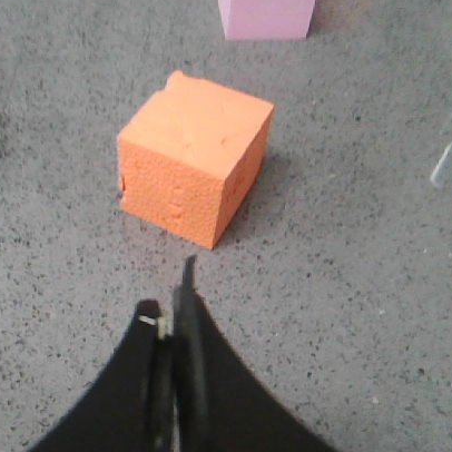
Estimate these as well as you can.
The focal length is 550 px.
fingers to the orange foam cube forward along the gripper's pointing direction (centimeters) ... 14.6
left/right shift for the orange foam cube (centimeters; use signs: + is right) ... 1.1
